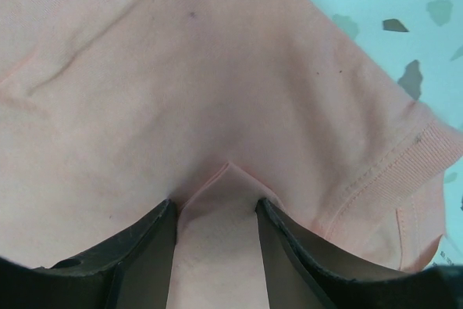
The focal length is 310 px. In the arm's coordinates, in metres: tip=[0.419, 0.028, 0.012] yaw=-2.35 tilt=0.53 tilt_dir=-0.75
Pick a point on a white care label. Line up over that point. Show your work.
White care label: pixel (448, 255)
Where the gripper would land: (216, 206)
Gap right in the image: about 0.119 m
Gap up in the image: about -0.026 m
Image right, in the arm's axes = (cos(yaw), sin(yaw)) = (cos(-2.35), sin(-2.35)) = (-0.703, -0.711)
Image up, in the arm's axes = (-sin(yaw), cos(yaw)) = (0.711, -0.703)
Move = gap right * image right + gap up * image up = 0.119 * (-0.703, -0.711) + (-0.026) * (0.711, -0.703) = (-0.102, -0.066) m
New position = tip + move = (0.419, 0.028) + (-0.102, -0.066) = (0.317, -0.038) m
Length of the move = sqrt((-0.102)^2 + (-0.066)^2) = 0.121 m
Lined up already (within 0.02 m)? 0.121 >= 0.02, so no
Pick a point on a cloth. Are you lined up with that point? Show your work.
Cloth: pixel (115, 91)
Where the gripper would land: (216, 206)
Gap right in the image: about -0.042 m
Gap up in the image: about 0.055 m
Image right, in the arm's axes = (cos(yaw), sin(yaw)) = (cos(-2.35), sin(-2.35)) = (-0.703, -0.711)
Image up, in the arm's axes = (-sin(yaw), cos(yaw)) = (0.711, -0.703)
Move = gap right * image right + gap up * image up = -0.042 * (-0.703, -0.711) + 0.055 * (0.711, -0.703) = (0.069, -0.009) m
New position = tip + move = (0.419, 0.028) + (0.069, -0.009) = (0.488, 0.019) m
Length of the move = sqrt(0.069^2 + (-0.009)^2) = 0.070 m
Lined up (within 0.02 m)? 0.070 >= 0.02, so no
